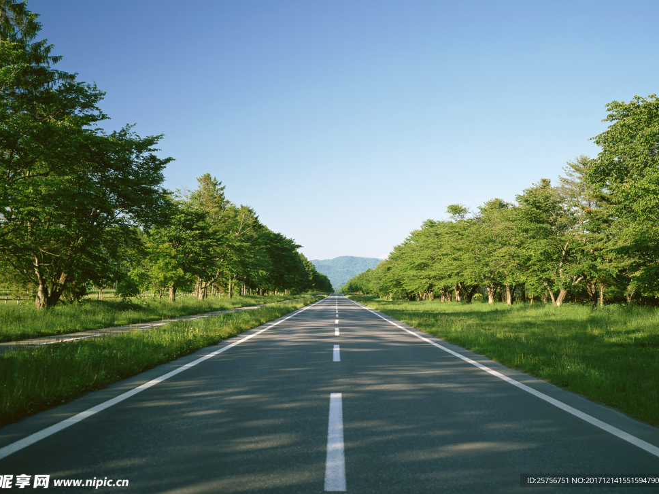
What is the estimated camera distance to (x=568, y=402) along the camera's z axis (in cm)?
537

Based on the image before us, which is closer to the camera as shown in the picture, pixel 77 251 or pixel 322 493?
pixel 322 493

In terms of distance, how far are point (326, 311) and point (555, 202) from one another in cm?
2178

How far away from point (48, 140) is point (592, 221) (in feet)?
109

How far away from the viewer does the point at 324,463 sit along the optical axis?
3297mm

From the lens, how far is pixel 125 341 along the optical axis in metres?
9.30

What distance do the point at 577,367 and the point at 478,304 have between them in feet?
109

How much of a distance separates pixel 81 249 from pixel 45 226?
6.83 ft

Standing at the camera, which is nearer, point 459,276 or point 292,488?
point 292,488

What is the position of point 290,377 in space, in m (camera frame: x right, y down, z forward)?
(-0.75, 2.48, 6.75)

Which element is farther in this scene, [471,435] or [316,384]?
[316,384]

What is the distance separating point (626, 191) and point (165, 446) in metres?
19.0

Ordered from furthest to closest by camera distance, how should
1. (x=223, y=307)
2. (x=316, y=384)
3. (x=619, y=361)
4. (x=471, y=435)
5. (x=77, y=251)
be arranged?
(x=223, y=307) > (x=77, y=251) > (x=619, y=361) > (x=316, y=384) > (x=471, y=435)

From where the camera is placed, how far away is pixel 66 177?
739 inches

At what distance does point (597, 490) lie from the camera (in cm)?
296

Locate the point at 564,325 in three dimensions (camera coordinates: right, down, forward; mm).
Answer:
(11774, 3928, 17670)

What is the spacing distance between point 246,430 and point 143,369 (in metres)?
4.51

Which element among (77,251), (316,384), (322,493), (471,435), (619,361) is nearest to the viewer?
(322,493)

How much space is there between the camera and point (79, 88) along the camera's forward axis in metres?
18.5

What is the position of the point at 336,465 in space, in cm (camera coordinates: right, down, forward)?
(7, 201, 326)

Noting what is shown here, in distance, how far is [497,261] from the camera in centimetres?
3638

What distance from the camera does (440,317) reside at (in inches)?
856

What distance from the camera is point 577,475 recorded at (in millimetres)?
3180
